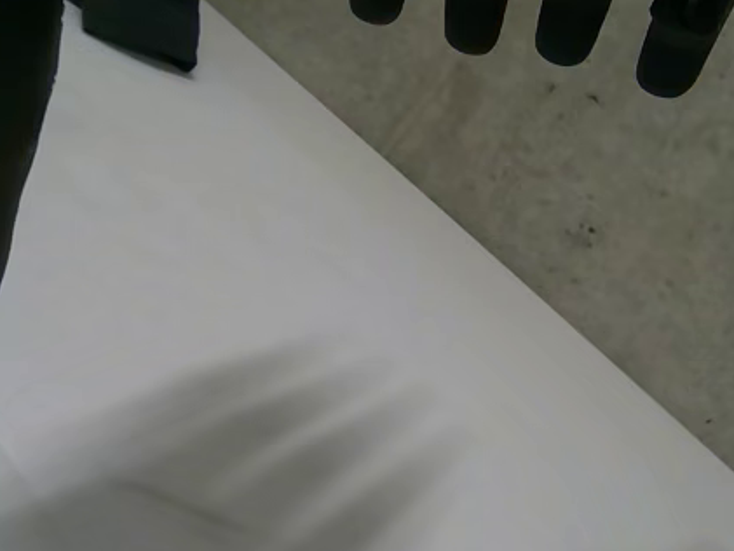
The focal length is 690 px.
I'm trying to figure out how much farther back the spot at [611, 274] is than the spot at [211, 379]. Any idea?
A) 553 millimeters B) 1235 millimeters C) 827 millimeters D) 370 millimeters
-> D)
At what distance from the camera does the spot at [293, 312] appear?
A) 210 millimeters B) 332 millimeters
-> B)
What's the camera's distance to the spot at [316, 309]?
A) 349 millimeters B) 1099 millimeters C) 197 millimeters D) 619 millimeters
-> A)
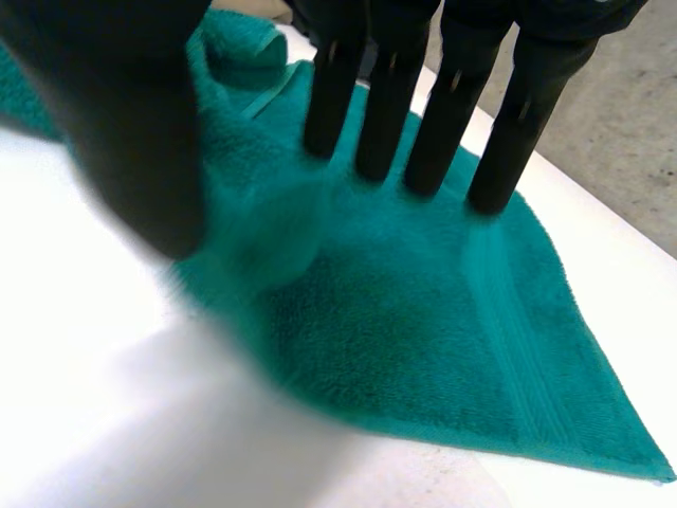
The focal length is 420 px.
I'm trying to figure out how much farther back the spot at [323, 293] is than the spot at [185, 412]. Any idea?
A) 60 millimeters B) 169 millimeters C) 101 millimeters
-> A)
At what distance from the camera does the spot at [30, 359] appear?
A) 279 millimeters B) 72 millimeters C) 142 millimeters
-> C)
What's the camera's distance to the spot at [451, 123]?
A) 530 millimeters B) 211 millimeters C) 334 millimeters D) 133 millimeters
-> D)
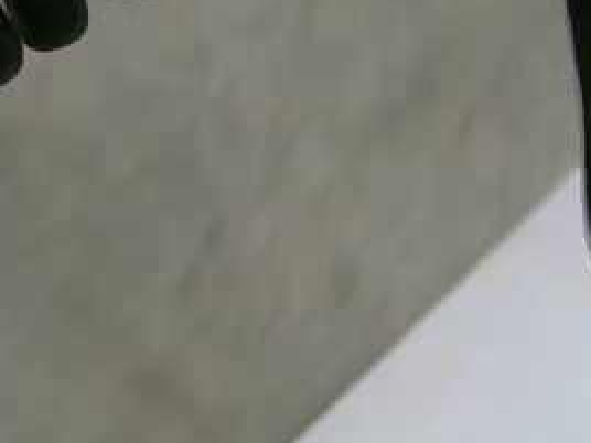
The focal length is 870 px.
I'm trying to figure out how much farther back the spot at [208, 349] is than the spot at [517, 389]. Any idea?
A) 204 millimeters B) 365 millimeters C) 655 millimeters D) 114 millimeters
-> D)
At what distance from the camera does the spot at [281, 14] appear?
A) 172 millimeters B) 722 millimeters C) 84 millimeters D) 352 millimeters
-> B)
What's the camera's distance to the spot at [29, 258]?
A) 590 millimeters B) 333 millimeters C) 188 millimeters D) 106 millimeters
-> A)
